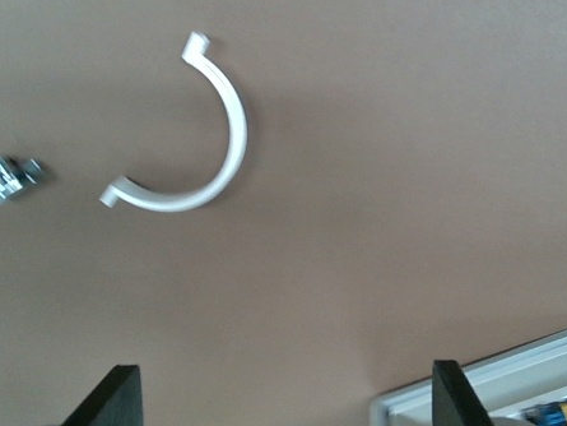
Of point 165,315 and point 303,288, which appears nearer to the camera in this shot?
point 303,288

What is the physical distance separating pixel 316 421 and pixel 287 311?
148 mm

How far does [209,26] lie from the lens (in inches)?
17.76

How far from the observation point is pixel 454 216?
18.83 inches

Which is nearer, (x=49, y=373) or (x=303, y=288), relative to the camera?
(x=303, y=288)

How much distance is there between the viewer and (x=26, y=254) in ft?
1.852

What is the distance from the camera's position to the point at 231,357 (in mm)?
573

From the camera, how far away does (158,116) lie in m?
0.488

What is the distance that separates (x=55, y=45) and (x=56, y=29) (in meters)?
0.014

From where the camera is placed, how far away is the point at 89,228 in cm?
54.2

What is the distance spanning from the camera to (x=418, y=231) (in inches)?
19.27

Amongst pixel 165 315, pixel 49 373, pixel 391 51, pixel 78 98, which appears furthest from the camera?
pixel 49 373

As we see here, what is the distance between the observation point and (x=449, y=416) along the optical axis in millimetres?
128

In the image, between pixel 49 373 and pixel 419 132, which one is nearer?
pixel 419 132

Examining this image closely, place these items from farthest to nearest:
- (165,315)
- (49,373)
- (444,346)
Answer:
(49,373) > (165,315) > (444,346)

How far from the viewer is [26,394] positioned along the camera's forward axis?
2.081ft

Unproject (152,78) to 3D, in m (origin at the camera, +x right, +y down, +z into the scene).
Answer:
(-0.125, -0.129, 0.476)

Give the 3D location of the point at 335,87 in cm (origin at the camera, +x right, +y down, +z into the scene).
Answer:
(4.9, -11.7, 45.3)

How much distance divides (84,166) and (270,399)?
1.088ft

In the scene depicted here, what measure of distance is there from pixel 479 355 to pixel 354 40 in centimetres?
35.6

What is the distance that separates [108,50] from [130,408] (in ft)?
1.325

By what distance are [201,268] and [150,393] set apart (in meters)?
0.182

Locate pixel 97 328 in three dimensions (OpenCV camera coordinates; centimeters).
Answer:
(-21.1, 13.1, 58.5)
